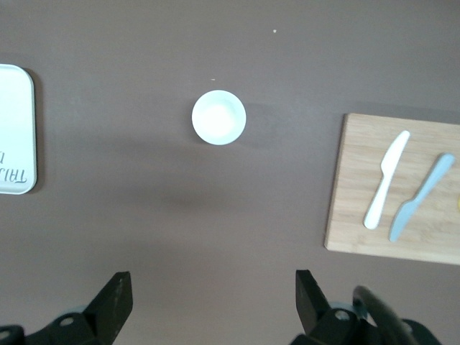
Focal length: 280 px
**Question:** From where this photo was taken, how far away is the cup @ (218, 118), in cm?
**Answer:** About 45.9 centimetres

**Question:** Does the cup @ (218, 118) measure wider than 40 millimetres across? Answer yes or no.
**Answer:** Yes

